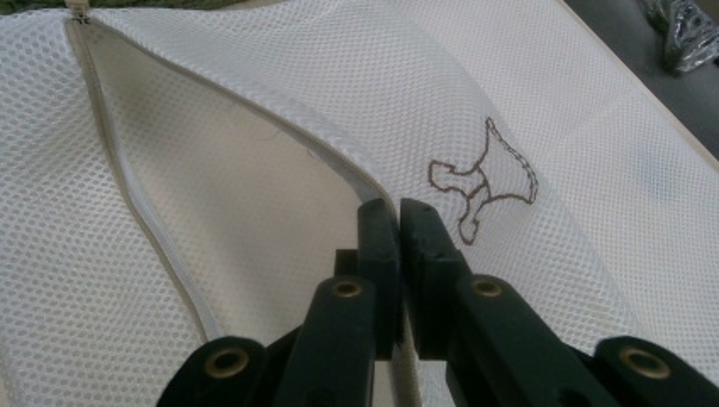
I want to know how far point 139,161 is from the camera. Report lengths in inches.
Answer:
Around 8.1 in.
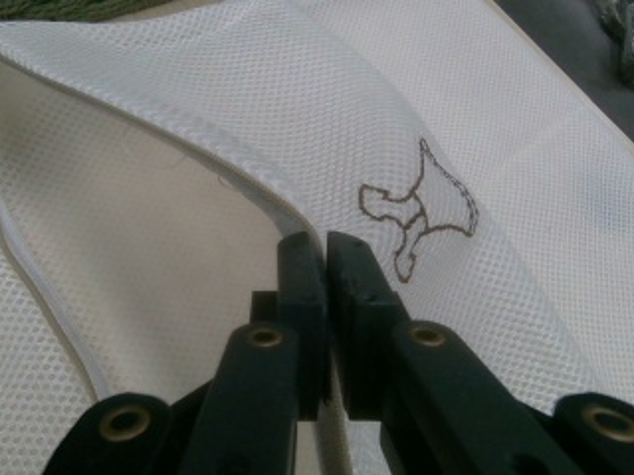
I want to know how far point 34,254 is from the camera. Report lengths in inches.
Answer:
Around 7.5 in.
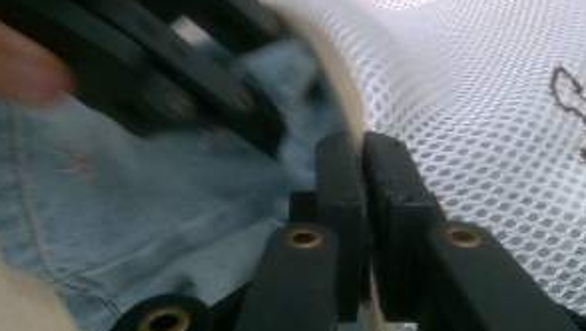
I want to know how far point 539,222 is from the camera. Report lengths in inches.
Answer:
Around 5.1 in.
